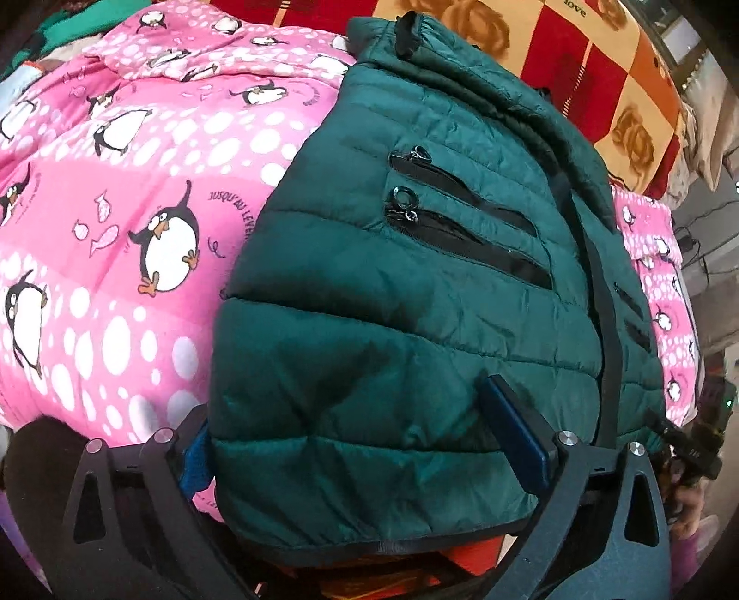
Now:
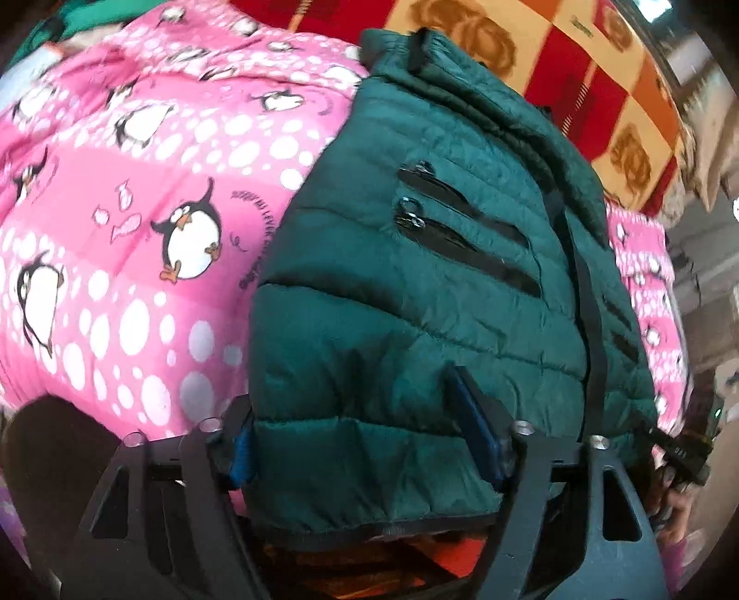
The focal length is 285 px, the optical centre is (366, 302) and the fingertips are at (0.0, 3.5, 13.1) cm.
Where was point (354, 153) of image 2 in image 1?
[341, 142]
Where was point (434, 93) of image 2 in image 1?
[427, 76]
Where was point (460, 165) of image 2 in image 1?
[458, 150]
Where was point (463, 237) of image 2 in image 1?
[464, 227]
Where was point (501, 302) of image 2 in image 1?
[508, 297]
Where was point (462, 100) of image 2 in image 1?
[457, 83]
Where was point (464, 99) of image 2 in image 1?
[458, 81]
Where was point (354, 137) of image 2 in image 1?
[340, 125]
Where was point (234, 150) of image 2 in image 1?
[213, 149]
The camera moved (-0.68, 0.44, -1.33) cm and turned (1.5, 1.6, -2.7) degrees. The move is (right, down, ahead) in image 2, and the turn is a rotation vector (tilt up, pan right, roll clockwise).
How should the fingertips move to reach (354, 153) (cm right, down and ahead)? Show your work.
In image 1: (341, 142)
Lens distortion: too large to triangulate
Estimated depth ≈ 14.3 cm
Right of the camera ≈ -0.6 cm
Down from the camera ≈ -8.3 cm
Offset = (right, down, depth) - fingertips = (-0.6, -8.3, 14.3) - (0.0, 3.5, 13.1) = (-0.6, -11.8, 1.2) cm
Between the fingers? no
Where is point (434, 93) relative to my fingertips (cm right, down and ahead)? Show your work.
In image 1: (427, 76)
Lens distortion: too large to triangulate
Estimated depth ≈ 21.4 cm
Right of the camera ≈ 6.6 cm
Down from the camera ≈ -20.2 cm
Offset = (right, down, depth) - fingertips = (6.6, -20.2, 21.4) - (0.0, 3.5, 13.1) = (6.6, -23.7, 8.3) cm
Between the fingers? no
